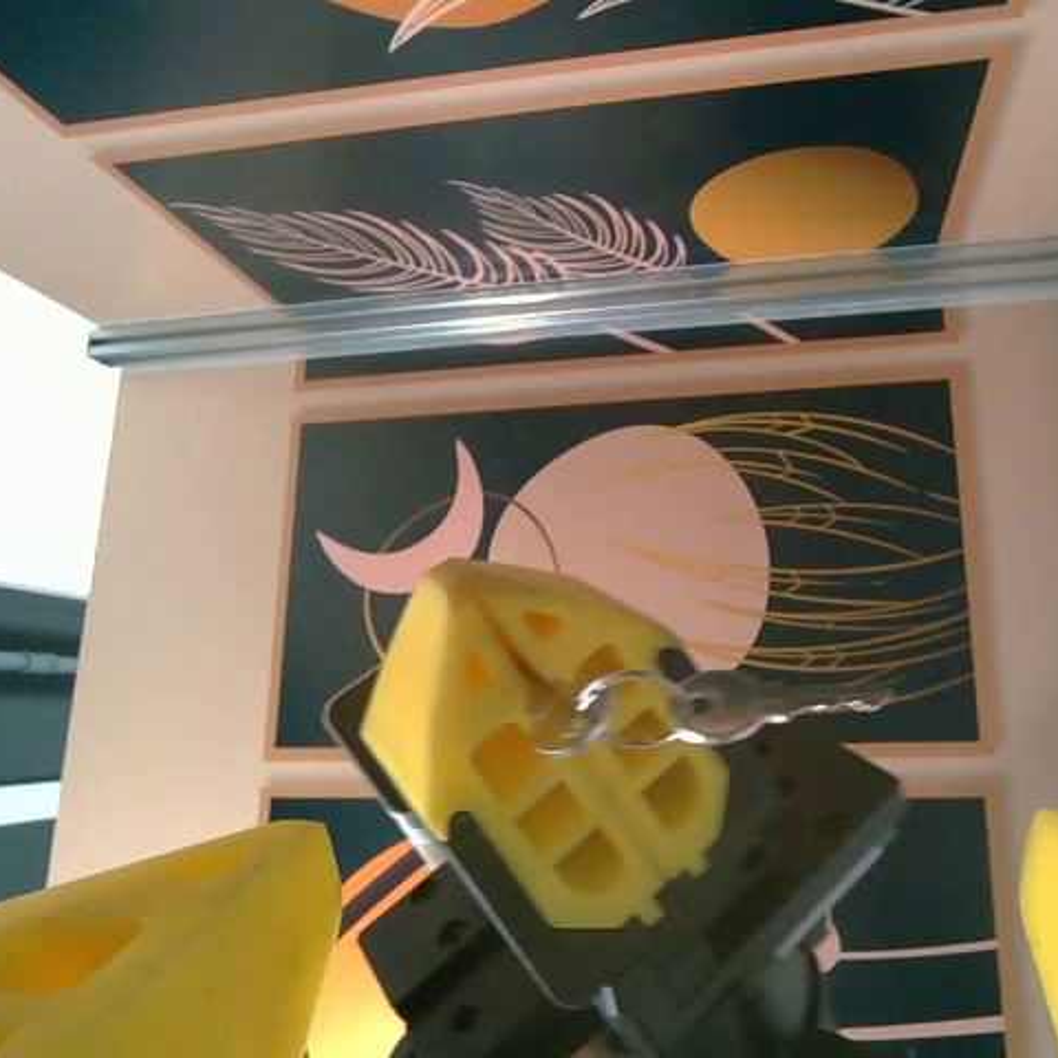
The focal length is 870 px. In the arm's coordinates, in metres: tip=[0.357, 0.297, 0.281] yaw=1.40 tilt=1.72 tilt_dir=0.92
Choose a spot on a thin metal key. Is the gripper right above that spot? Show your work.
Thin metal key: pixel (726, 706)
Spot straight below the gripper: right of the image
Gap right in the image ≈ 0.054 m, after correcting for the viewing angle (in raw pixels, the point is left of the landing spot)
Gap up in the image ≈ -0.007 m
Image right, in the arm's axes = (cos(yaw), sin(yaw)) = (cos(1.40), sin(1.40)) = (0.170, 0.985)
Image up, in the arm's axes = (-sin(yaw), cos(yaw)) = (-0.985, 0.170)
Move = gap right × image right + gap up × image up = 0.054 × (0.170, 0.985) + (-0.007) × (-0.985, 0.170) = (0.016, 0.052) m
Target = tip + move = (0.357, 0.297) + (0.016, 0.052) = (0.373, 0.349) m
Distance to move = √(0.016² + 0.052²) = 0.054 m
Lined up (within 0.02 m)? 0.054 ≥ 0.02, so no
